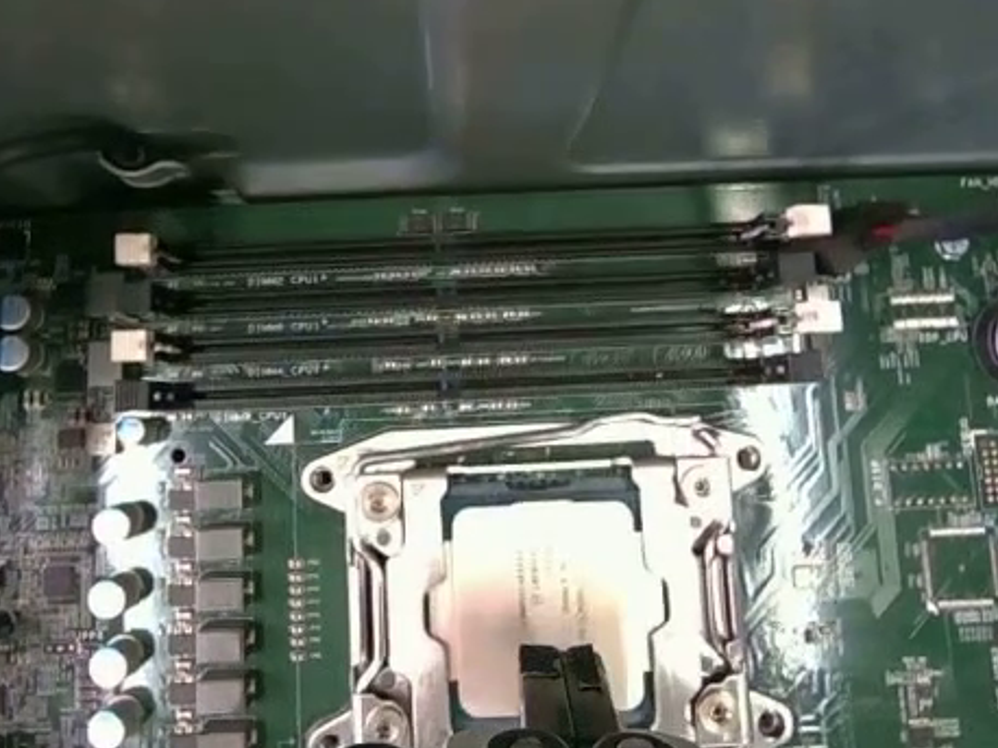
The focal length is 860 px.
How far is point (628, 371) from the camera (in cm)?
19.3
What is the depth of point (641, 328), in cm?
19.4
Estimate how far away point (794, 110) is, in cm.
16.1
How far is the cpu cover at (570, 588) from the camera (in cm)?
18.2
